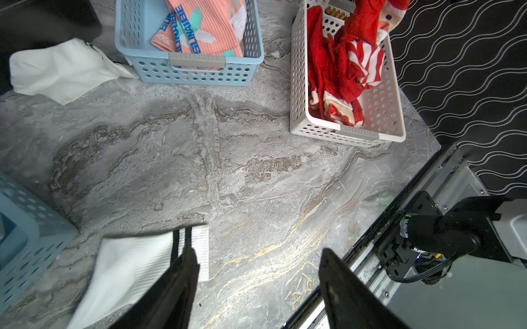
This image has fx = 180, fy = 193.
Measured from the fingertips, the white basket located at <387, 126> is 0.396 metres away.
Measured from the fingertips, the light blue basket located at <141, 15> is 0.437 metres away.
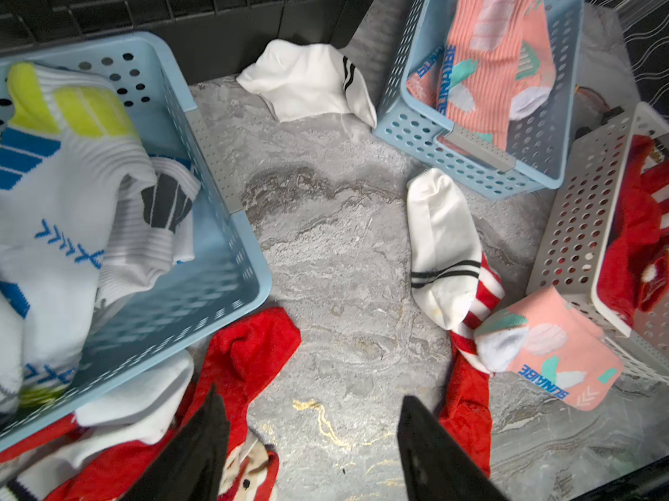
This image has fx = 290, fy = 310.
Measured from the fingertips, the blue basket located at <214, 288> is 0.206 metres away.
